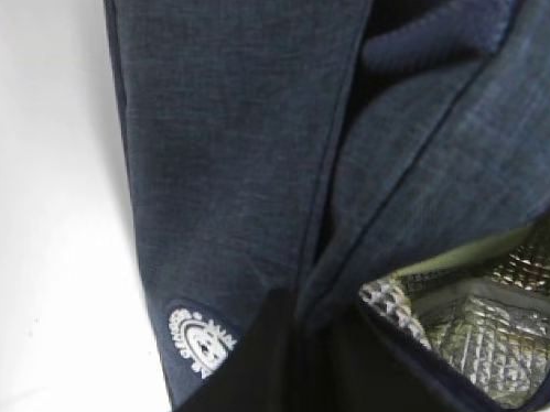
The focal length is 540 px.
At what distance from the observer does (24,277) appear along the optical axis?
300mm

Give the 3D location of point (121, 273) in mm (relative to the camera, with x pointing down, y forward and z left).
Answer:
(37, 306, 84)

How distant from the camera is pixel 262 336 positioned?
0.312ft

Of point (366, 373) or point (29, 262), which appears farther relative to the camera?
point (29, 262)

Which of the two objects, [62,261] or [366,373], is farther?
[62,261]

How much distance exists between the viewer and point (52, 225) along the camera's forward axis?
0.299m

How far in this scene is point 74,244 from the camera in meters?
0.302

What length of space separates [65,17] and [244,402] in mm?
272

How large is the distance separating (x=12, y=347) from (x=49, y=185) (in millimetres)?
88

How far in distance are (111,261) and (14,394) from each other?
8.6cm

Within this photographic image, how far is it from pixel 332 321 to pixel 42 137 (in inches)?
9.46

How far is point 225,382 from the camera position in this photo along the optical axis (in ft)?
0.266

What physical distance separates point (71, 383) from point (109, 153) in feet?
0.415

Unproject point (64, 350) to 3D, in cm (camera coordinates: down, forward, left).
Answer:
(7.8, 30.6, 11.3)

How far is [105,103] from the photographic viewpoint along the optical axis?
29.7 cm

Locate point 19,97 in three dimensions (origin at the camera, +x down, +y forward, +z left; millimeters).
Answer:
(-58, 292, 135)

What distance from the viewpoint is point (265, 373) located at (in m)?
0.083

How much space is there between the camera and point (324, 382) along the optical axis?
0.322 ft

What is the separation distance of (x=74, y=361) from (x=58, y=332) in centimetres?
1.8

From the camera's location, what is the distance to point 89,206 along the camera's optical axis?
30.1 centimetres
